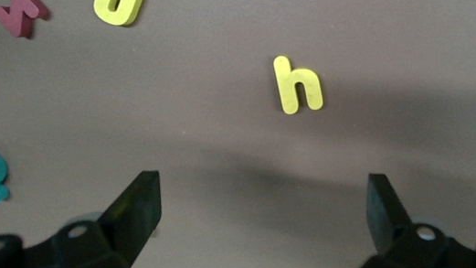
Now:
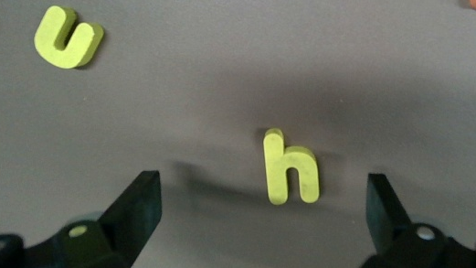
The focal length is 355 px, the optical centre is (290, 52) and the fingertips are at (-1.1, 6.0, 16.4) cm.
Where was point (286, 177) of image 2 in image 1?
[295, 90]
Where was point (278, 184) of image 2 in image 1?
[289, 97]
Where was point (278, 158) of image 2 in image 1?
[286, 76]
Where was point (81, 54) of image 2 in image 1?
[128, 14]
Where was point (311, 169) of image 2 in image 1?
[313, 81]
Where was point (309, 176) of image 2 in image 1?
[312, 87]
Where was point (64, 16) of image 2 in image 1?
out of view
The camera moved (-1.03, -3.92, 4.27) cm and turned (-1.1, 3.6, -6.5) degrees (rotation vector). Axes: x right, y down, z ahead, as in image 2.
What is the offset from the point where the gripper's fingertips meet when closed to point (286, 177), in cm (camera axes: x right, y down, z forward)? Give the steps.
Match in image 1: (295, 90)
Lens distortion: small
Corrected for the turn = (295, 90) rotated by (1.1, -3.6, 6.5) degrees = (269, 82)
Disparity in y = 82 - 177 = -95 px
Pixels from centre = 82 - 52 = 30 px
Depth = (focal length × move down - pixels from centre × move ahead) / disparity = (355 × (-3.92) - 30 × 4.27) / (-95) = (-1391.6 - 128.1) / (-95) = -1519.7 / (-95) = 16.0 cm
Right of the camera = (x - centre x) × depth / focal length = (286 - 290) × 16.0 / 355 = -0.2 cm
Down from the camera = (y - centre y) × depth / focal length = (177 - 52) × 16.0 / 355 = 5.6 cm
From the fingertips = (right, down, depth) - fingertips = (-0.2, 5.6, 16.0) - (-1.1, 6.0, 16.4) = (0.9, -0.4, -0.4) cm
Between the fingers? yes
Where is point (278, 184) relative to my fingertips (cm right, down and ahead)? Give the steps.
Match in image 1: (289, 97)
Lens distortion: small
Corrected for the turn = (289, 97) rotated by (1.1, -3.6, 6.5) degrees = (262, 89)
Disparity in y = 89 - 184 = -95 px
Pixels from centre = 89 - 52 = 37 px
Depth = (focal length × move down - pixels from centre × move ahead) / disparity = (355 × (-3.92) - 37 × 4.27) / (-95) = (-1391.6 - 157.99) / (-95) = -1549.59 / (-95) = 16.3 cm
Right of the camera = (x - centre x) × depth / focal length = (278 - 290) × 16.3 / 355 = -0.6 cm
Down from the camera = (y - centre y) × depth / focal length = (184 - 52) × 16.3 / 355 = 6.1 cm
From the fingertips = (right, down, depth) - fingertips = (-0.6, 6.1, 16.3) - (-1.1, 6.0, 16.4) = (0.5, 0.1, -0.1) cm
Between the fingers? yes
